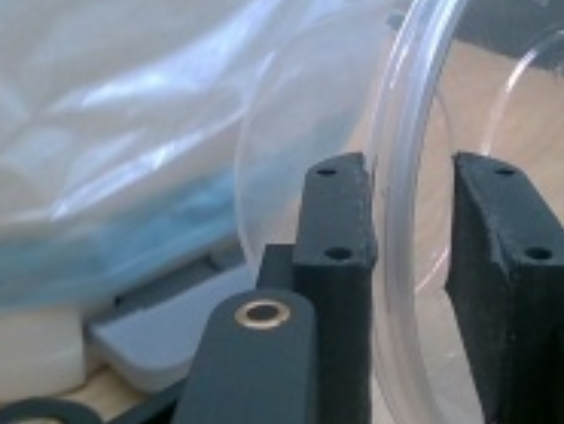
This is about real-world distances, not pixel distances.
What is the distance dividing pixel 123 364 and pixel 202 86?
3.57 inches

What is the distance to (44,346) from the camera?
0.713ft

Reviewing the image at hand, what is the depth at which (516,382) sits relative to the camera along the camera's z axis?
0.252ft

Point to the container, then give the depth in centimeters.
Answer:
(553,114), 16.2 centimeters

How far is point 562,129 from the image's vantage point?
0.539 feet

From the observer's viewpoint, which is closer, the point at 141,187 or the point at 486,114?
the point at 486,114

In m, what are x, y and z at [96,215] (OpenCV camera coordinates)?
(-0.050, 0.001, 0.186)

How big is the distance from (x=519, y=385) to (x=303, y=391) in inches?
1.24

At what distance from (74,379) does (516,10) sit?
0.592ft

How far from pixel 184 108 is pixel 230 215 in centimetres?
4.5

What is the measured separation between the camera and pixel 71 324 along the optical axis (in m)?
0.216

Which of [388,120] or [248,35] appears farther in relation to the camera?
[248,35]

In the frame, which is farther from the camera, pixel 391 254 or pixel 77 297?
pixel 77 297

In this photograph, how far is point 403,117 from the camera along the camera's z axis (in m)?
0.096

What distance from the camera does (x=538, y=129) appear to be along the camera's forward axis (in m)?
0.164

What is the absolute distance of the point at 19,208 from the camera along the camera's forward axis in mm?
174

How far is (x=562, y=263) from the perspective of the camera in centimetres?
7.2

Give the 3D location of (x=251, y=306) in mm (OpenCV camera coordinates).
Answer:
(-3, 10, 74)
